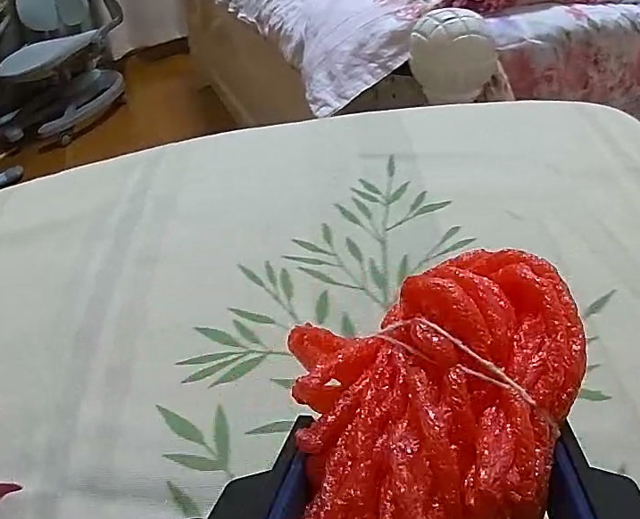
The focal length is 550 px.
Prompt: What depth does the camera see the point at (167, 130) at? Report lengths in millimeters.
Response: 1975 mm.

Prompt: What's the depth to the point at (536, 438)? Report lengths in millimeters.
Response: 87 mm.

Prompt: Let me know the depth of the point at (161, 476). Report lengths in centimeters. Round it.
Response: 17 cm.

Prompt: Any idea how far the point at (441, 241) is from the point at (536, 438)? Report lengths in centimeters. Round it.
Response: 17 cm.

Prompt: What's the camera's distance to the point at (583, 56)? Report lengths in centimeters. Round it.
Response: 62 cm.

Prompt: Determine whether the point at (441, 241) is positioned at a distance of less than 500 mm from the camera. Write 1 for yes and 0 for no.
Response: 1

